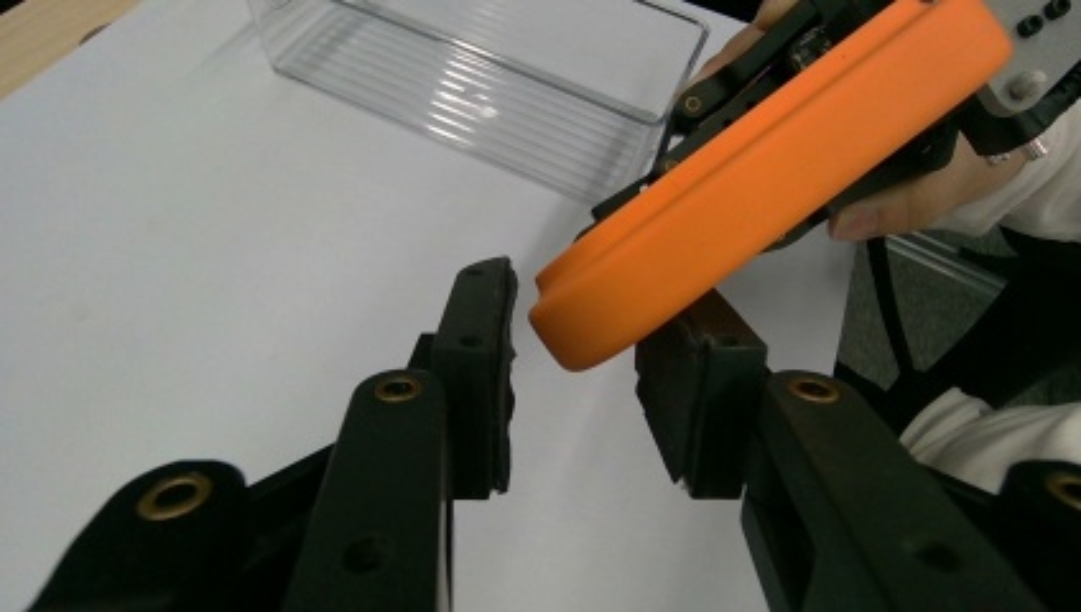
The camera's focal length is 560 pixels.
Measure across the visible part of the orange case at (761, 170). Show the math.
Actual size ≈ 1.7 cm
Opposite edges: (730, 128), (799, 220)
Size in the image = sqrt((799 - 730)^2 + (220 - 128)^2) = 115 px
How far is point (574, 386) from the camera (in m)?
0.280
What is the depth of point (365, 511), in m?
0.056
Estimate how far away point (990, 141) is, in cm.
14.8
